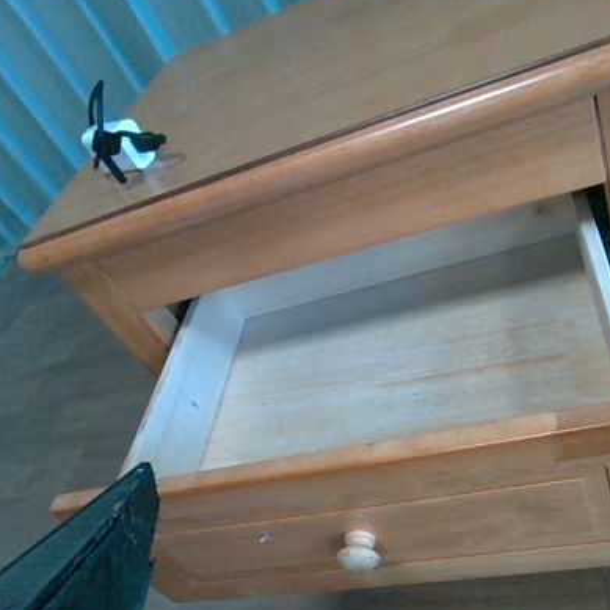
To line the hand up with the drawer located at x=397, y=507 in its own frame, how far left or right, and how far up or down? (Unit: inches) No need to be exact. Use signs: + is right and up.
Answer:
[1, -7]
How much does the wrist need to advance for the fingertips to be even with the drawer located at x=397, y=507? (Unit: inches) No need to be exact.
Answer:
7
